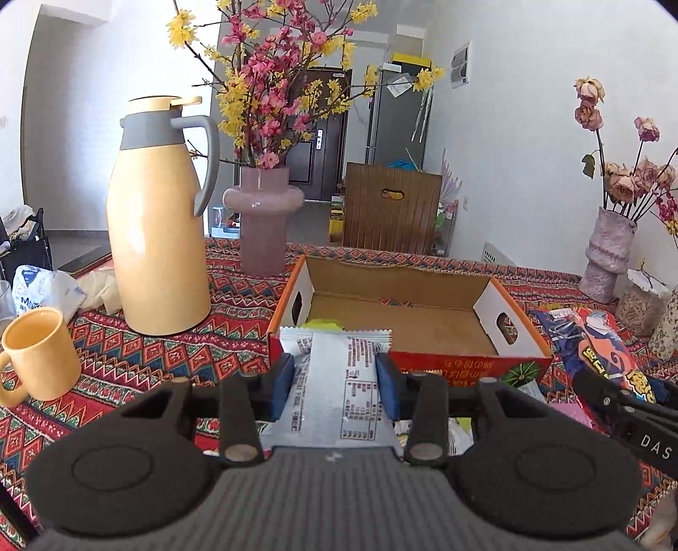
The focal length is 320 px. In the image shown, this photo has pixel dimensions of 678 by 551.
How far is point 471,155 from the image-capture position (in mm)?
1816

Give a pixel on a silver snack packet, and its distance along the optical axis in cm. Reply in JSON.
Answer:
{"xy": [335, 382], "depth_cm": 11.8}

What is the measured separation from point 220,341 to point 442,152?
2527mm

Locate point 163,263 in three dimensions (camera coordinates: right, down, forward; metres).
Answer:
(-0.211, -0.024, 0.350)

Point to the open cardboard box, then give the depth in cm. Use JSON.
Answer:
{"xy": [500, 297], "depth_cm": 45.3}

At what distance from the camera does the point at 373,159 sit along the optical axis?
295.4 cm

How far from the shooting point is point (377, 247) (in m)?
1.30

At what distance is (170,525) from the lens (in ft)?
0.12

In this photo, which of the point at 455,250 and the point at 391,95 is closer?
the point at 455,250

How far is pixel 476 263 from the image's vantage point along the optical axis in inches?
30.12

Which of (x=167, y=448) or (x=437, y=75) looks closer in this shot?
(x=167, y=448)

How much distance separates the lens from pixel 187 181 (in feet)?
1.12

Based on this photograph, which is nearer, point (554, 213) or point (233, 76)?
point (233, 76)

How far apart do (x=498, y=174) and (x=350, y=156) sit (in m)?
3.27

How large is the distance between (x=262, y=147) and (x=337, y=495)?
51.3cm

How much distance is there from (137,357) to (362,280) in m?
0.36

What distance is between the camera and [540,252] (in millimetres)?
1115

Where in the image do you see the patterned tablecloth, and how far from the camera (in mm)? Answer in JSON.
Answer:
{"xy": [140, 360], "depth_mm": 334}

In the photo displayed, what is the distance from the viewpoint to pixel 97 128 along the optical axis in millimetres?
2235

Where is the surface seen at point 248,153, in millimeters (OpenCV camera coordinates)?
(-146, -218, 489)
